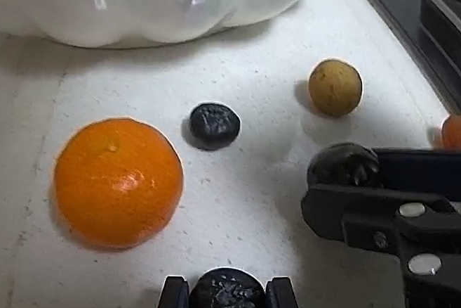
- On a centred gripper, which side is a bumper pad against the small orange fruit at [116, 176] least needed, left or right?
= right
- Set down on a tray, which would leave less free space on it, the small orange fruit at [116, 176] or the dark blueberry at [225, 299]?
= the small orange fruit
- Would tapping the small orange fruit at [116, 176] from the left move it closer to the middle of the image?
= yes
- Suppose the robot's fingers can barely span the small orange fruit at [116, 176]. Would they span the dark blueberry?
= yes
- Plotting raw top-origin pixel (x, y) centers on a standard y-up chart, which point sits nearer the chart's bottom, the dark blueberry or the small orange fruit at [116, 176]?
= the small orange fruit
